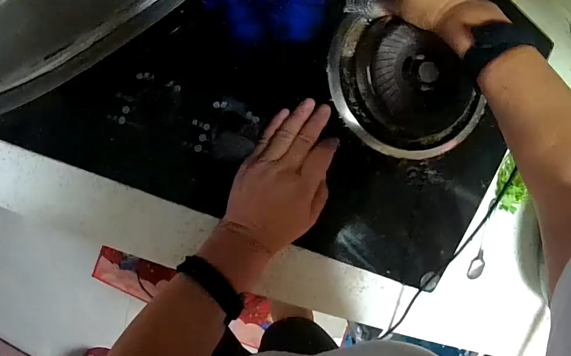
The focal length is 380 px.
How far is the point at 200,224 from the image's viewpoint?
16.16 inches

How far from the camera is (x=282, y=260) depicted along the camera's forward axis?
448mm

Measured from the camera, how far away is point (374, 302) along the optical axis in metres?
0.480

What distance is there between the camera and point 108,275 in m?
1.158

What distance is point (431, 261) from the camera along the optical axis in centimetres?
47.4

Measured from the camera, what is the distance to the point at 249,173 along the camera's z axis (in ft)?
1.230

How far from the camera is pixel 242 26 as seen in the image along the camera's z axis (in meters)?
0.378

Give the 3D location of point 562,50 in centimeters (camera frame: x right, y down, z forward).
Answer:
(40.4, -23.0, 44.9)

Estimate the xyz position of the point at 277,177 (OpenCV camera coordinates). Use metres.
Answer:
(-0.008, -0.001, 0.363)

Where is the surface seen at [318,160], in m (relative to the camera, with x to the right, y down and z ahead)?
(0.033, -0.018, 0.384)

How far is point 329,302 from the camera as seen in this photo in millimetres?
466

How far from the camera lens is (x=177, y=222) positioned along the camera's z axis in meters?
0.408
